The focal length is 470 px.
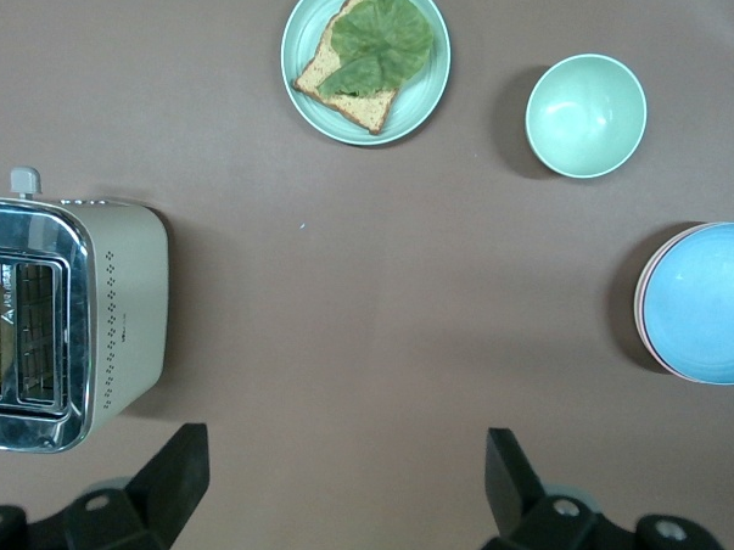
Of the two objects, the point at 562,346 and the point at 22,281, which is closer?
the point at 22,281

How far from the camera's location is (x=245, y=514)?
66.6 cm

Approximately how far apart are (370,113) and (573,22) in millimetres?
268

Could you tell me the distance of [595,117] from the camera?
55.6 centimetres

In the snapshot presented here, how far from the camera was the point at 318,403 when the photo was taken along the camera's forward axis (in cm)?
63.8

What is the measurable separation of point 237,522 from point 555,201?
2.025 ft

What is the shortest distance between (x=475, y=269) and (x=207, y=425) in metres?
0.419

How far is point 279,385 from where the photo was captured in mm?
637

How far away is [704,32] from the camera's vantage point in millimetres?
551

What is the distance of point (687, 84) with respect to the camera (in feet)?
1.838

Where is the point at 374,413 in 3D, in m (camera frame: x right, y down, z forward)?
(0.010, 0.187, 0.637)

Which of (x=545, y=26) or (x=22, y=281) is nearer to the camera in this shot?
(x=22, y=281)

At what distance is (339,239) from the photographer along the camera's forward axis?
606mm

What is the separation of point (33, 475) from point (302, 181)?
0.562 metres

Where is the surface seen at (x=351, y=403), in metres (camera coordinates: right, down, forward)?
(-0.021, 0.173, 0.636)

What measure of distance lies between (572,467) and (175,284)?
589mm

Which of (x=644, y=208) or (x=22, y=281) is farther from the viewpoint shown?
(x=644, y=208)

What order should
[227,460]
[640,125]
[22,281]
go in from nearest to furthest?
[22,281] → [640,125] → [227,460]

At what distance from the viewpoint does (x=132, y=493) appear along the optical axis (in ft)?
0.384

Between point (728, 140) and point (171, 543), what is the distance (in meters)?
0.707

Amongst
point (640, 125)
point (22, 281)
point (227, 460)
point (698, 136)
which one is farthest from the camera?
point (227, 460)

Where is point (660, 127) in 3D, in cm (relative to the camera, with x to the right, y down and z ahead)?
(36.2, -18.2, 56.8)

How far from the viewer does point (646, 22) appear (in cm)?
55.3
